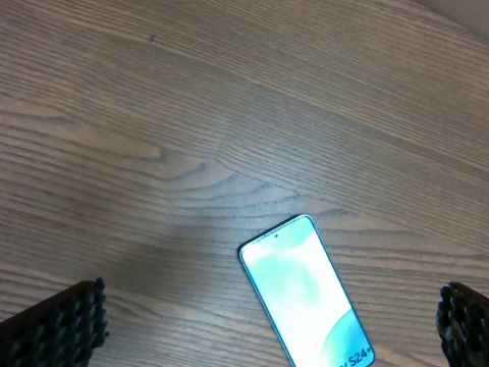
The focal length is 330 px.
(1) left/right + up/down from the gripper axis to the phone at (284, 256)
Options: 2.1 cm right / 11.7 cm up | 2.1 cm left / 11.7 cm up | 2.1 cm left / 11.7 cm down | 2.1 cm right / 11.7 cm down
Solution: 2.1 cm right / 11.7 cm down
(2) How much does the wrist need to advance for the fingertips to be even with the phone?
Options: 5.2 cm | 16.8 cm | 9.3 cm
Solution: 16.8 cm
